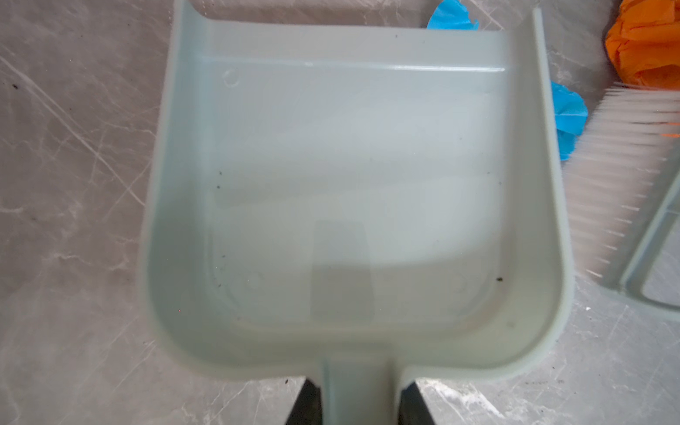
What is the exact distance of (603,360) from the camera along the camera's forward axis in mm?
186

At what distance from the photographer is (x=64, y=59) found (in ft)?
0.56

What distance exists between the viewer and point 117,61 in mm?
173

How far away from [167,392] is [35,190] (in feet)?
0.42

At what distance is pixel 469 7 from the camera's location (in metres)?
0.18

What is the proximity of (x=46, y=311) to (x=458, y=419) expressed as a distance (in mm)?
247

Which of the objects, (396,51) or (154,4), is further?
(154,4)

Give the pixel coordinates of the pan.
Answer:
[336,179]

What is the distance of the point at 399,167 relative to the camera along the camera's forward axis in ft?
0.37

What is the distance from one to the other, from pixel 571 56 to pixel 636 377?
0.682ft

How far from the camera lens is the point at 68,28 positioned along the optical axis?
0.563ft

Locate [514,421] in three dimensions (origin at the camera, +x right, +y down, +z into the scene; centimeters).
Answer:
(11.3, 12.7, 18.4)

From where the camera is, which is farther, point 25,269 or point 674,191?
point 25,269

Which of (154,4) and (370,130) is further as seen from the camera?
(154,4)

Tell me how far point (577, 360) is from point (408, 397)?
0.19 metres

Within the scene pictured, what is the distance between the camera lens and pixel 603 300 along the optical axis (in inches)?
7.31

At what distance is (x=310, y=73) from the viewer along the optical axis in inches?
4.58

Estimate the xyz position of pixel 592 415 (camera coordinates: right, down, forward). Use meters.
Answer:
(0.169, 0.127, 0.186)
